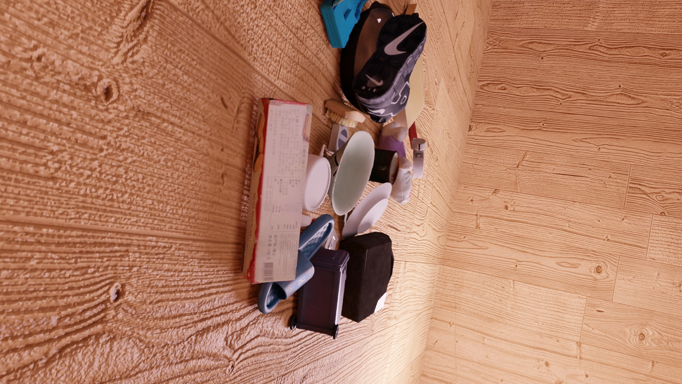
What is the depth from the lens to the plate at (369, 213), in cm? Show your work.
Edge pixels: (391, 185), (344, 238)
Physical size across the view ≈ 17.0 cm
Size in the image = sqrt((391 - 344)^2 + (238 - 185)^2) = 71 px
Focal length ≈ 490 px
Depth = focal length * physical size / size in the image = 490 * 17.0 / 71 = 117.3 cm
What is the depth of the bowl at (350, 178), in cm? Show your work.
Edge pixels: (365, 131), (339, 215)
Physical size across the view ≈ 17.7 cm
Size in the image = sqrt((365 - 339)^2 + (215 - 131)^2) = 88 px
Depth = focal length * physical size / size in the image = 490 * 17.7 / 88 = 98.6 cm
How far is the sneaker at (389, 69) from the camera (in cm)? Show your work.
Edge pixels: (419, 17), (368, 114)
Physical size across the view ≈ 22.9 cm
Size in the image = sqrt((419 - 368)^2 + (114 - 17)^2) = 110 px
Depth = focal length * physical size / size in the image = 490 * 22.9 / 110 = 102.0 cm
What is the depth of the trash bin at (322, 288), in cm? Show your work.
Edge pixels: (331, 249), (312, 331)
Physical size across the view ≈ 16.6 cm
Size in the image = sqrt((331 - 312)^2 + (331 - 249)^2) = 84 px
Depth = focal length * physical size / size in the image = 490 * 16.6 / 84 = 96.8 cm
